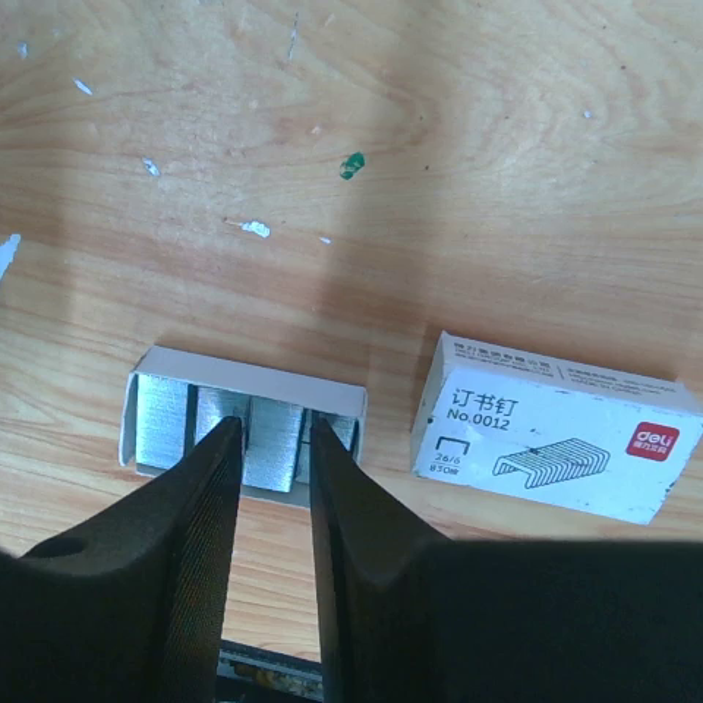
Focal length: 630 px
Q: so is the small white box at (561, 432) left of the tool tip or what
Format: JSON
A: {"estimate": false}
